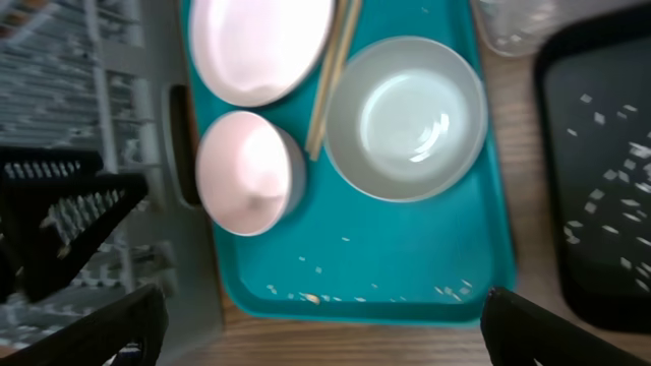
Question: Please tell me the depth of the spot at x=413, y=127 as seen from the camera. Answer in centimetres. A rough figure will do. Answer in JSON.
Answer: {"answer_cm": 28}

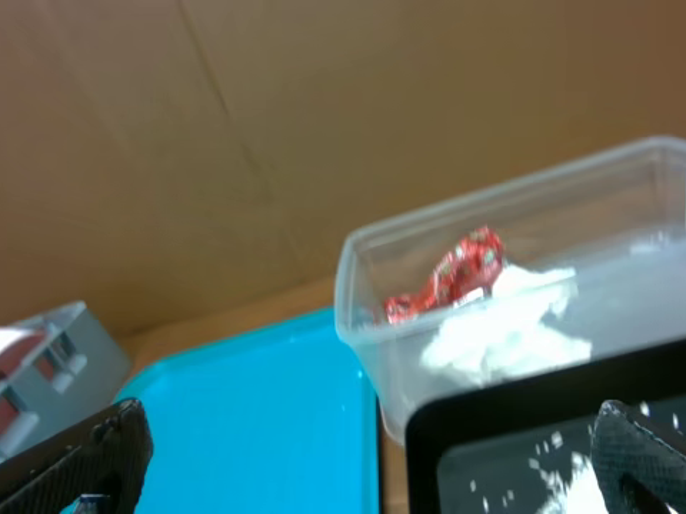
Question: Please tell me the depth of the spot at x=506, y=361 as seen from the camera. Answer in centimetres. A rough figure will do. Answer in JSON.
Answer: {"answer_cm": 32}

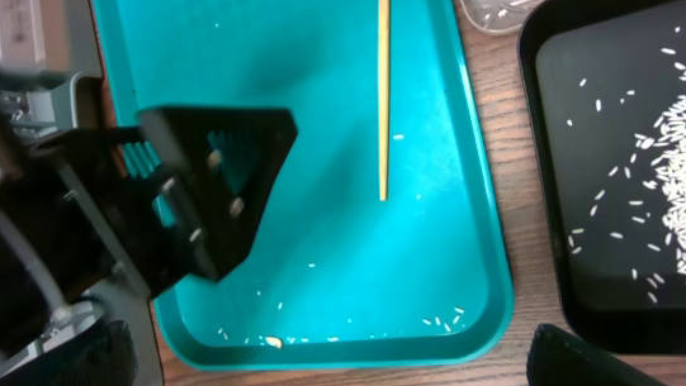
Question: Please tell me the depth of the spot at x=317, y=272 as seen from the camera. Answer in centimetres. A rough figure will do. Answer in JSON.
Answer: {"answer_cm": 32}

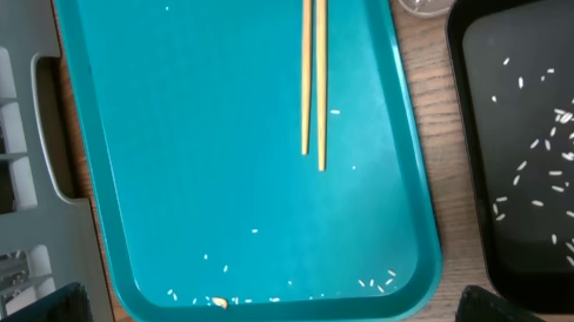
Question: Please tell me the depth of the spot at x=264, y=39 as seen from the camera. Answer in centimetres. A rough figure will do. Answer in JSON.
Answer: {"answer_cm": 30}

